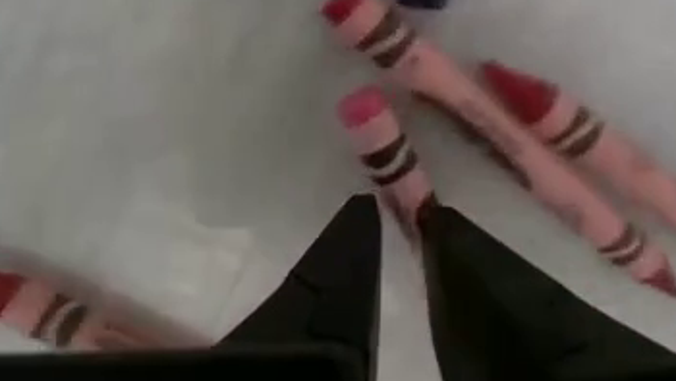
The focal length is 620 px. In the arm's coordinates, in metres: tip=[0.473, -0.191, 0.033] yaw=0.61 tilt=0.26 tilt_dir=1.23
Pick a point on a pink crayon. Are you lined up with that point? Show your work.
Pink crayon: pixel (385, 153)
Spot straight below the gripper: (408, 220)
Offset right in the image: about -0.005 m
Offset up in the image: about 0.013 m
Image right, in the arm's axes = (cos(yaw), sin(yaw)) = (cos(0.61), sin(0.61)) = (0.820, 0.573)
Image up, in the arm's axes = (-sin(yaw), cos(yaw)) = (-0.573, 0.820)
Move = offset right * image right + offset up * image up = -0.005 * (0.820, 0.573) + 0.013 * (-0.573, 0.820) = (-0.012, 0.008) m
New position = tip + move = (0.473, -0.191) + (-0.012, 0.008) = (0.461, -0.183) m
Length of the move = sqrt((-0.012)^2 + 0.008^2) = 0.014 m
Lined up (within 0.02 m)? 0.014 < 0.02, so yes
